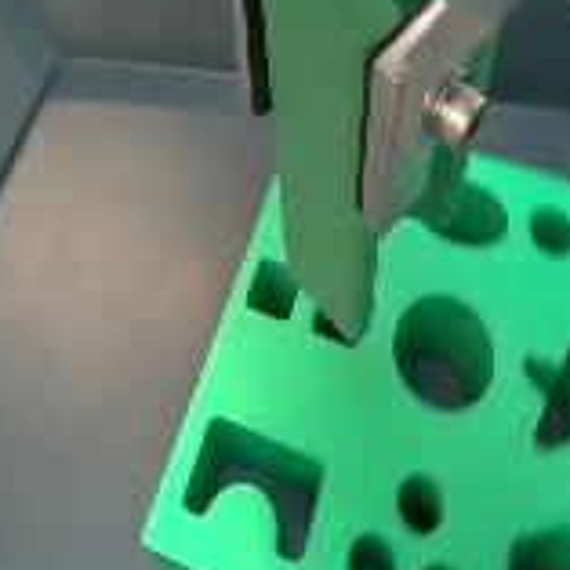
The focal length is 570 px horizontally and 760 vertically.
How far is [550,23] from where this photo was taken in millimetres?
391

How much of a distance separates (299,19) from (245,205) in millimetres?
294

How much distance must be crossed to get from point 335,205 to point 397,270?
7.02 inches

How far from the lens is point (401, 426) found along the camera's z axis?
11.16 inches

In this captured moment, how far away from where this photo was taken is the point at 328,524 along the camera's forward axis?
0.266 metres

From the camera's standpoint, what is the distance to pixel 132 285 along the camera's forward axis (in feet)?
1.277

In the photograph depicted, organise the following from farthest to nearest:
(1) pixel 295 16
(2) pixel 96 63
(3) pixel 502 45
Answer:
(2) pixel 96 63 > (3) pixel 502 45 > (1) pixel 295 16

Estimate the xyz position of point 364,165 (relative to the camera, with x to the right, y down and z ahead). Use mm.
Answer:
(18, -21, 130)

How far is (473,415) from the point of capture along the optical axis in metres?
0.283

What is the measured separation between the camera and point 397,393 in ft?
0.953

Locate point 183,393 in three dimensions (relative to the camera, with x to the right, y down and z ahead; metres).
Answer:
(-0.063, 0.050, 0.353)

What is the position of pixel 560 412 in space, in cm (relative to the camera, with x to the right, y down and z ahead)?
(15.9, 5.5, 32.4)

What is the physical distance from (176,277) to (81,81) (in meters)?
0.184

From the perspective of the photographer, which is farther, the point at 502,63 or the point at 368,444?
the point at 502,63

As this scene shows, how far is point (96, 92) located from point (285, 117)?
1.229 ft

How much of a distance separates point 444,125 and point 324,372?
198 mm

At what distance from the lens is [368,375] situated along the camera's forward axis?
29.6 centimetres

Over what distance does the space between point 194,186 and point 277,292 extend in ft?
0.377

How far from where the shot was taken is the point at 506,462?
27.2 cm

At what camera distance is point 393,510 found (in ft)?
0.876

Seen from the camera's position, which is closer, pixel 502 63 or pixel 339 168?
pixel 339 168

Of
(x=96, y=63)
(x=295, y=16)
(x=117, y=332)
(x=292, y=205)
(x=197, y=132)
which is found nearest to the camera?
(x=295, y=16)

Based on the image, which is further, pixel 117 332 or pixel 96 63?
pixel 96 63
